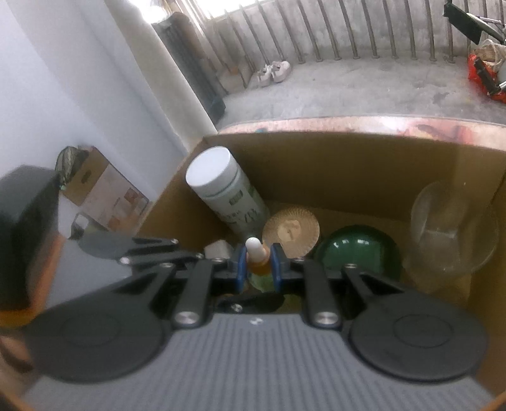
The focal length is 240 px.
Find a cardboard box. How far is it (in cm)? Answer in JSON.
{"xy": [99, 189], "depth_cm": 105.6}
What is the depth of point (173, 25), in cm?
106.6
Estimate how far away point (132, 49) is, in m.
0.705
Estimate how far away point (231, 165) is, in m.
0.221
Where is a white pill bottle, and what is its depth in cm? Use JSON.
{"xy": [215, 176], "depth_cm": 21.6}
